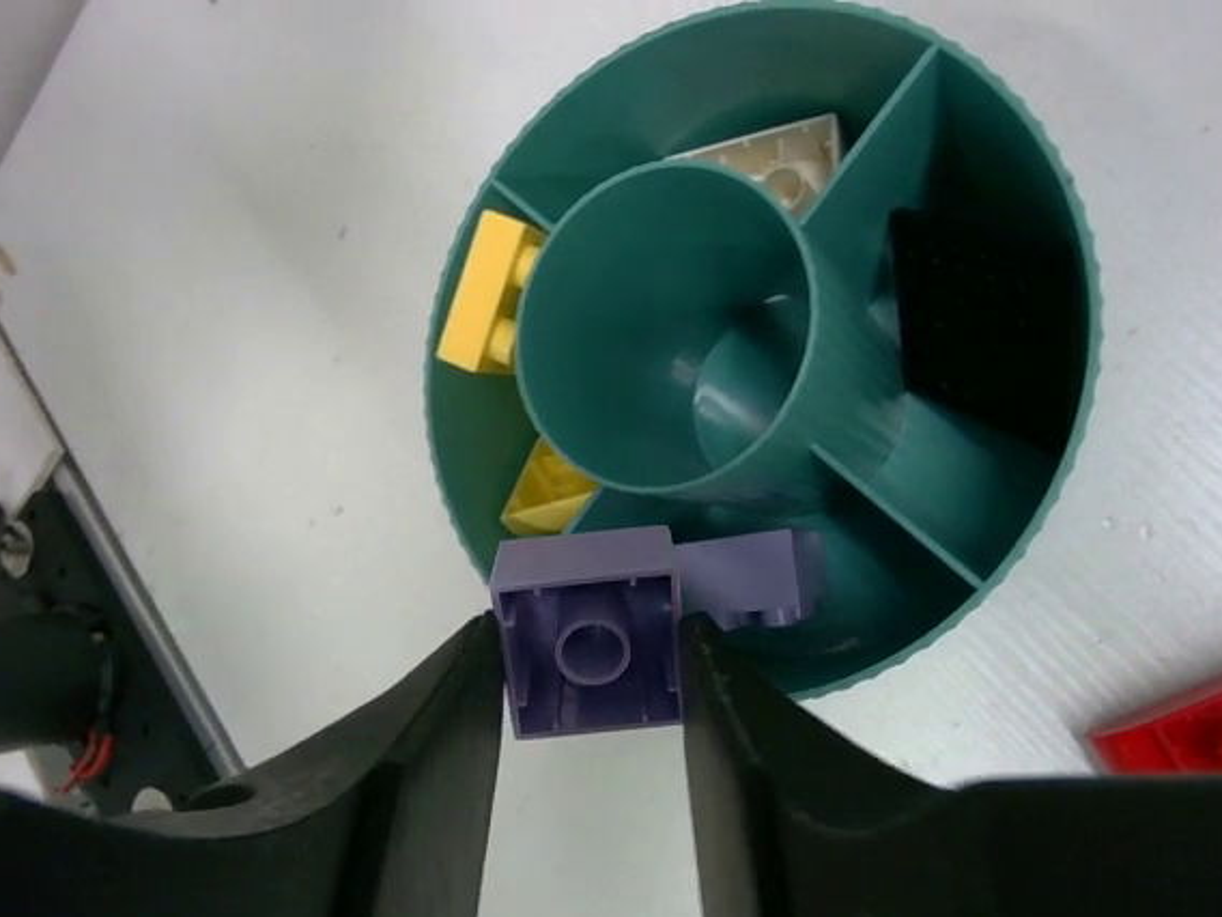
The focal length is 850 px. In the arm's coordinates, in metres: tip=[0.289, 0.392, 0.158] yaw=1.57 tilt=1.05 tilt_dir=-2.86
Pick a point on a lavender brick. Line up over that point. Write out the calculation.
Lavender brick: pixel (590, 638)
Going straight down, the gripper lands at: (594, 633)
Offset right in the image ≈ 0.000 m
Offset up in the image ≈ -0.001 m
Image right, in the arm's axes = (cos(yaw), sin(yaw)) = (cos(1.57), sin(1.57)) = (0.001, 1.000)
Image up, in the arm's axes = (-sin(yaw), cos(yaw)) = (-1.000, 0.001)
Move = offset right × image right + offset up × image up = 0.000 × (0.001, 1.000) + (-0.001) × (-1.000, 0.001) = (0.001, 0.000) m
Goal = tip + move = (0.289, 0.392) + (0.001, 0.000) = (0.290, 0.392) m
Length of the move = √(0.001² + 0.000²) = 0.001 m
Lined up before the move (within 0.02 m)? 0.001 < 0.02, so yes
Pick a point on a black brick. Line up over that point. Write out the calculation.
Black brick: pixel (979, 280)
Going straight down, the gripper lands at: (594, 633)
Offset right in the image ≈ 0.063 m
Offset up in the image ≈ 0.076 m
Image right, in the arm's axes = (cos(yaw), sin(yaw)) = (cos(1.57), sin(1.57)) = (0.001, 1.000)
Image up, in the arm's axes = (-sin(yaw), cos(yaw)) = (-1.000, 0.001)
Move = offset right × image right + offset up × image up = 0.063 × (0.001, 1.000) + 0.076 × (-1.000, 0.001) = (-0.076, 0.063) m
Goal = tip + move = (0.289, 0.392) + (-0.076, 0.063) = (0.213, 0.455) m
Length of the move = √((-0.076)² + 0.063²) = 0.099 m
Lined up before the move (within 0.02 m)? 0.099 ≥ 0.02, so no
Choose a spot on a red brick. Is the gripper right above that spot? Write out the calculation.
Red brick: pixel (1216, 732)
Going straight down, the gripper lands at: (594, 633)
Offset right in the image ≈ 0.106 m
Offset up in the image ≈ -0.026 m
Image right, in the arm's axes = (cos(yaw), sin(yaw)) = (cos(1.57), sin(1.57)) = (0.001, 1.000)
Image up, in the arm's axes = (-sin(yaw), cos(yaw)) = (-1.000, 0.001)
Move = offset right × image right + offset up × image up = 0.106 × (0.001, 1.000) + (-0.026) × (-1.000, 0.001) = (0.026, 0.106) m
Goal = tip + move = (0.289, 0.392) + (0.026, 0.106) = (0.315, 0.498) m
Length of the move = √(0.026² + 0.106²) = 0.109 m
Lined up (within 0.02 m)? 0.109 ≥ 0.02, so no
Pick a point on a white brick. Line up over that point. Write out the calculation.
White brick: pixel (775, 156)
Going straight down, the gripper lands at: (594, 633)
Offset right in the image ≈ 0.016 m
Offset up in the image ≈ 0.121 m
Image right, in the arm's axes = (cos(yaw), sin(yaw)) = (cos(1.57), sin(1.57)) = (0.001, 1.000)
Image up, in the arm's axes = (-sin(yaw), cos(yaw)) = (-1.000, 0.001)
Move = offset right × image right + offset up × image up = 0.016 × (0.001, 1.000) + 0.121 × (-1.000, 0.001) = (-0.121, 0.016) m
Goal = tip + move = (0.289, 0.392) + (-0.121, 0.016) = (0.168, 0.408) m
Length of the move = √((-0.121)² + 0.016²) = 0.122 m
Lined up before the move (within 0.02 m)? 0.122 ≥ 0.02, so no
